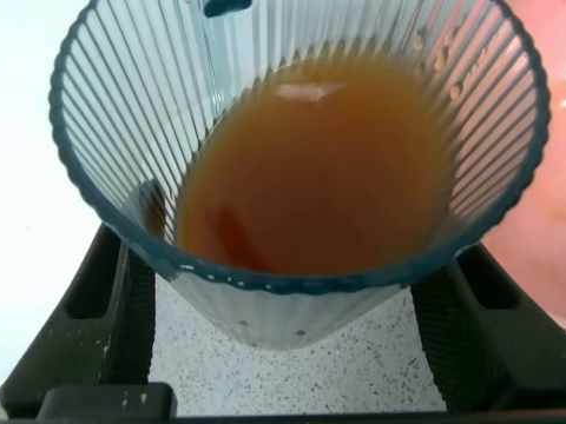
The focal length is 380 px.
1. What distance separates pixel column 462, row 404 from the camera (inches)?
Roughly 3.4in.
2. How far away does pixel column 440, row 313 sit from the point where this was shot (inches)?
It's 3.8in away.
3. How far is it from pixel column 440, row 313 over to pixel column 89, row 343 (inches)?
They're about 3.1in apart.
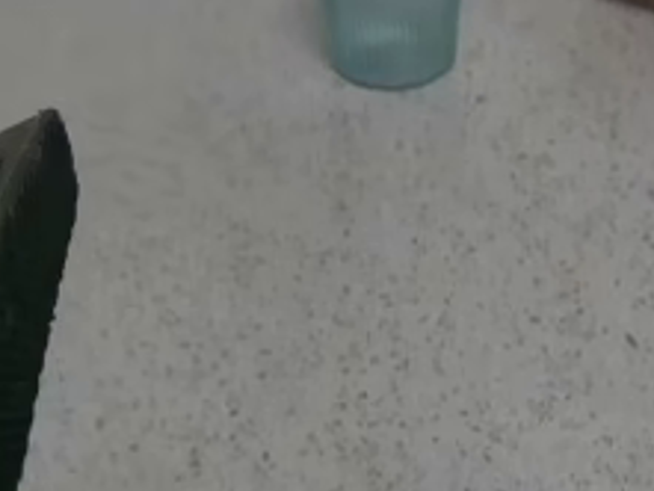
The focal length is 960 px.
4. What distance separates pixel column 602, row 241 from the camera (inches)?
Roughly 16.4in.
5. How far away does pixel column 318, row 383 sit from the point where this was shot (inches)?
It's 14.6in away.
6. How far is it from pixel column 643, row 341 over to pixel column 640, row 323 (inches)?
They're about 0.4in apart.
